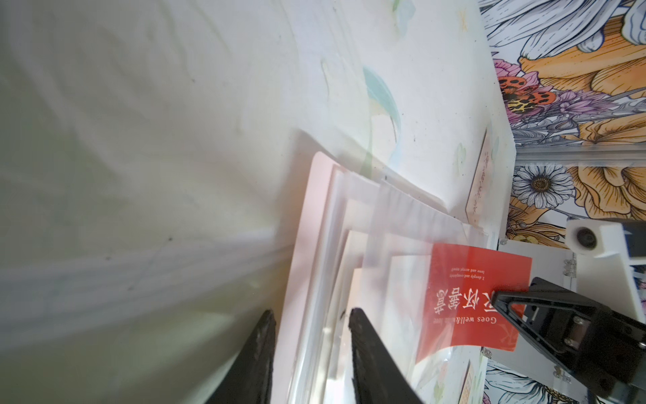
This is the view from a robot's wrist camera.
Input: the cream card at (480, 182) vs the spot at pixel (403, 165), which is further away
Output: the cream card at (480, 182)
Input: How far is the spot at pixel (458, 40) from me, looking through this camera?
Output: 233 millimeters
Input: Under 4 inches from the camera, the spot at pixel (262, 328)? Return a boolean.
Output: true
